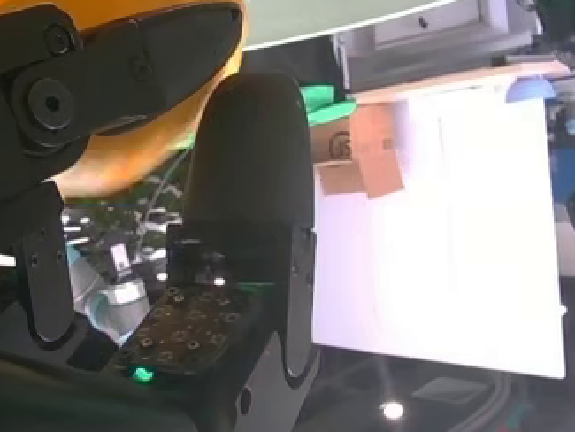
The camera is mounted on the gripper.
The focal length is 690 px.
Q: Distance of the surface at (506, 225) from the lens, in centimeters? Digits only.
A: 265
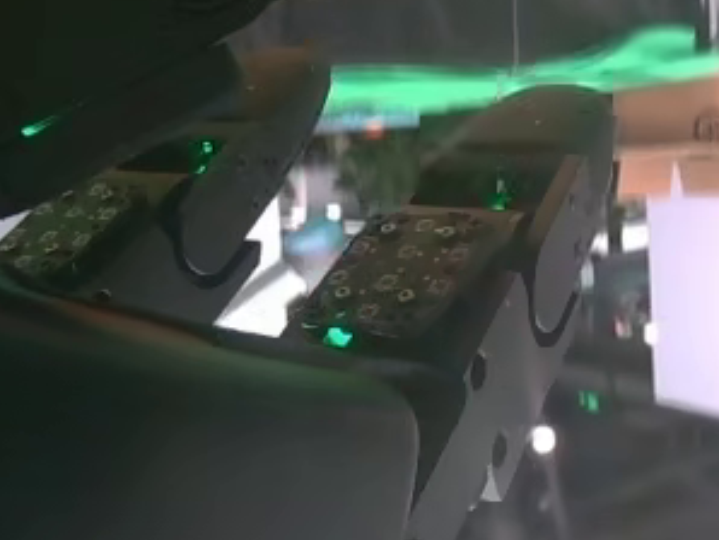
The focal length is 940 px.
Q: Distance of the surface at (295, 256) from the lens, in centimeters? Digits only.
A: 183
